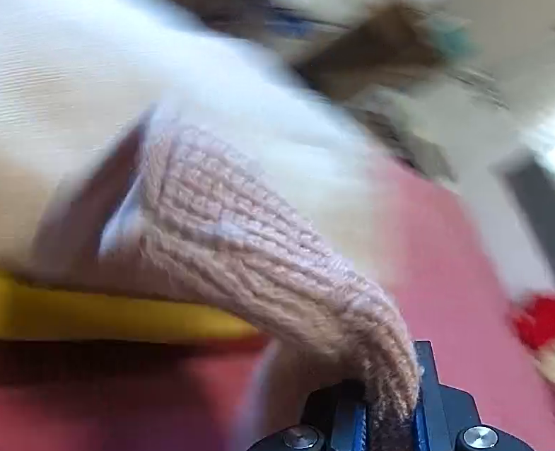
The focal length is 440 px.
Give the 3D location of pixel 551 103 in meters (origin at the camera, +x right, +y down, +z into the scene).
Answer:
(1.261, -0.600, 1.705)

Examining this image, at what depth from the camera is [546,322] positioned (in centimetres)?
149.7

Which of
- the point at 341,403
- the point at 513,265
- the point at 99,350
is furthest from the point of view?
the point at 513,265

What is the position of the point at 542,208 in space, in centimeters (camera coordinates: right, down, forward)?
(116.1, -8.4, 167.3)

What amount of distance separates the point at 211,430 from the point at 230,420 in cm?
1.0

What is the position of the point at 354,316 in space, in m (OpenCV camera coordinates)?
(0.014, 0.017, 0.082)

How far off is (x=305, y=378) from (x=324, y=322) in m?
0.020

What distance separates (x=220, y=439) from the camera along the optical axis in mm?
142

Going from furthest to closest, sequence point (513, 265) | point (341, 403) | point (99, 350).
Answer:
point (513, 265) → point (99, 350) → point (341, 403)

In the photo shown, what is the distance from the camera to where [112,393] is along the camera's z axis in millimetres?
122

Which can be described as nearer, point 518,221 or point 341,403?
point 341,403

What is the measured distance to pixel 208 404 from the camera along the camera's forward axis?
148mm

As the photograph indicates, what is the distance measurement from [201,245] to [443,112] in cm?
216.4

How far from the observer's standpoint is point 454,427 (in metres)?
0.074

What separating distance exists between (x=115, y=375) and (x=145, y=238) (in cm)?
6.7

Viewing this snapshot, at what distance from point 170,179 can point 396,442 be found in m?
0.073

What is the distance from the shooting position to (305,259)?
8.3cm

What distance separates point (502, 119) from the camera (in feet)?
6.016

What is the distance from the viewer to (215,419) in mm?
146

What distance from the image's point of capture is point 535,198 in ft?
5.564

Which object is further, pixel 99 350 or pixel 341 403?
pixel 99 350

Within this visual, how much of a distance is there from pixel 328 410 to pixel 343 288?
0.087ft
